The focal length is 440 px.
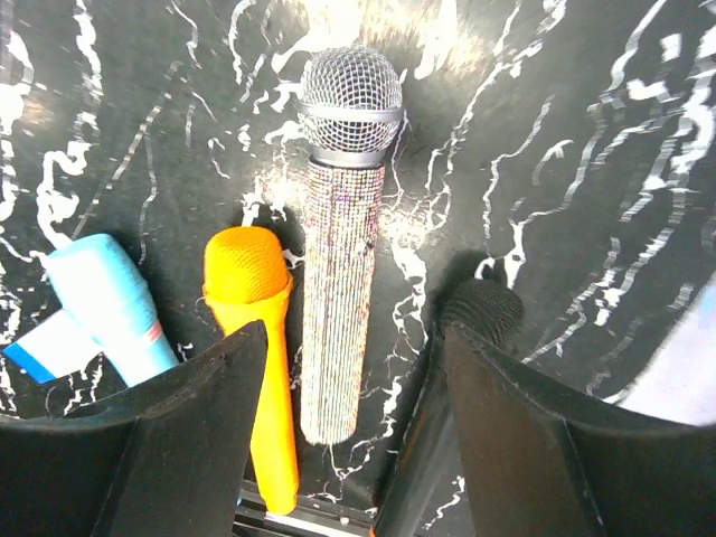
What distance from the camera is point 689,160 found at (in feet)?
0.768

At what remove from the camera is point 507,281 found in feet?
0.891

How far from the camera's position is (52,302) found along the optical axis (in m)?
0.301

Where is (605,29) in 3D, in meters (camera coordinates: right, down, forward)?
(0.120, -0.118, 0.210)

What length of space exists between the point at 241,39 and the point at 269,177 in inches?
2.81

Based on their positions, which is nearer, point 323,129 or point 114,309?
point 323,129

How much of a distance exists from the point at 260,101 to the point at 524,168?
14.9cm

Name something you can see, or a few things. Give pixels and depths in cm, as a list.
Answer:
- orange microphone (273, 414): 28.4 cm
- glittery silver microphone (341, 291): 23.8 cm

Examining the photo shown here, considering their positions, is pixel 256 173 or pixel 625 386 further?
pixel 625 386

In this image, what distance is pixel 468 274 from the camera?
10.69 inches

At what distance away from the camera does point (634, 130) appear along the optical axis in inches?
9.02

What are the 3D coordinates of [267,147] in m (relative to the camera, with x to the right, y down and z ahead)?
(-0.051, -0.070, 0.245)

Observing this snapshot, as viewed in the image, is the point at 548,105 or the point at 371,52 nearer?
the point at 371,52

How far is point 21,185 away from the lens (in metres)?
0.264

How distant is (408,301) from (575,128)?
0.136 metres

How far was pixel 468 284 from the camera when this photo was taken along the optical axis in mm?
255

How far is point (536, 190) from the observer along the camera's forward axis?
246mm

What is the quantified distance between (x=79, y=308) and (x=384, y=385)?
0.649ft
